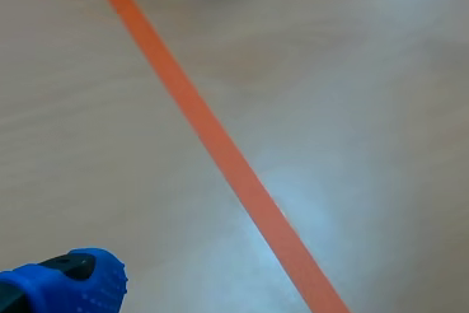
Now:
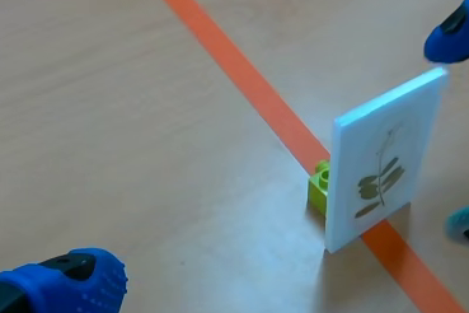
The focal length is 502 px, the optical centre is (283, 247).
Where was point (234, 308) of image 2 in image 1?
out of view
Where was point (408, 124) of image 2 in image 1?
moved
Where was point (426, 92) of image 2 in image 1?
moved
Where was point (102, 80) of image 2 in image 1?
[74, 124]
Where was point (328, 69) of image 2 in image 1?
[289, 131]
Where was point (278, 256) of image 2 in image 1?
[224, 308]
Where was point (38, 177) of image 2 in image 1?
[2, 214]
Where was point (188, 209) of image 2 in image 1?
[144, 256]
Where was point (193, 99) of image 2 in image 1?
[159, 150]
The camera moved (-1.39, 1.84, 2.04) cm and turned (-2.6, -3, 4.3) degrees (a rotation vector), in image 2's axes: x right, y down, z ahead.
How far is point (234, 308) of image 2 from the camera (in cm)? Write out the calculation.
Match in image 1: out of view, so can't triangulate
Depth by eye ≈ 25.1 cm
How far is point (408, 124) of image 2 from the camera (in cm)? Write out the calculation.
Match in image 1: it moved, so can't triangulate
Depth by eye ≈ 21.8 cm
